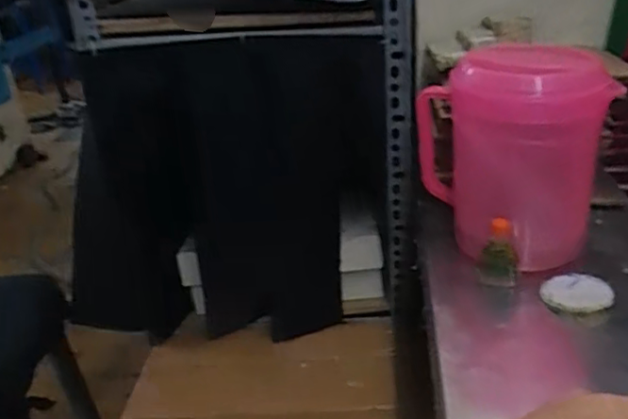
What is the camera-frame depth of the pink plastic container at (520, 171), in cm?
60.0
